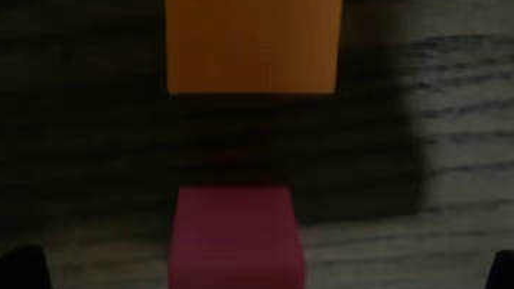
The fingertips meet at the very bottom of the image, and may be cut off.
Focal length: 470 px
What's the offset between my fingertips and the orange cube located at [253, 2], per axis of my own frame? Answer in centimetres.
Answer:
0.1 cm to the left, 5.9 cm up and 0.5 cm back from the fingertips.
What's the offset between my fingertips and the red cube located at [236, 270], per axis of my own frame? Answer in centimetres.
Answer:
0.4 cm to the left, 1.1 cm up and 0.8 cm back from the fingertips.
